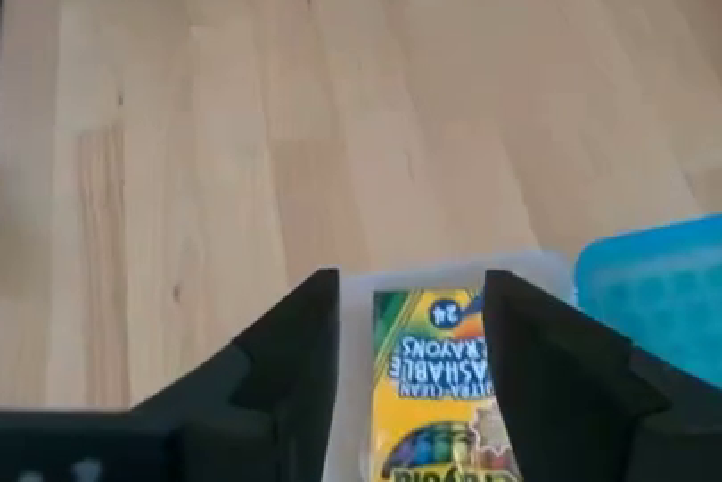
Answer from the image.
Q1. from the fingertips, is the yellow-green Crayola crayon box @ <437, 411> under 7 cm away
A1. No

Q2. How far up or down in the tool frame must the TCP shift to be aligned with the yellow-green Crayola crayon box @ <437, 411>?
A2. Down: 11.5 cm

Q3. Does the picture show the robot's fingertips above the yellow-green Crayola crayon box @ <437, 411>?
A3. Yes

